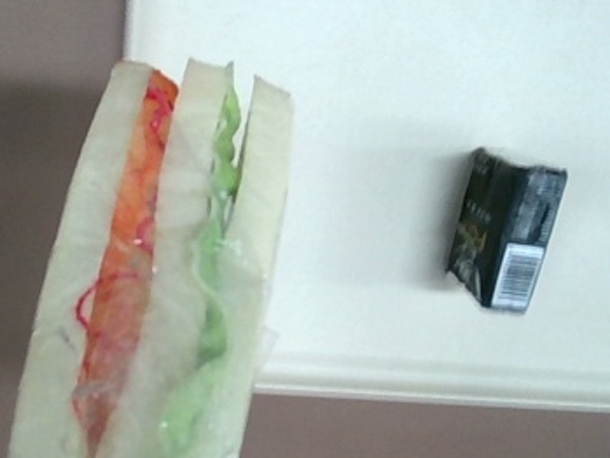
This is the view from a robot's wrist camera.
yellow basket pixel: not in view
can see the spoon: no
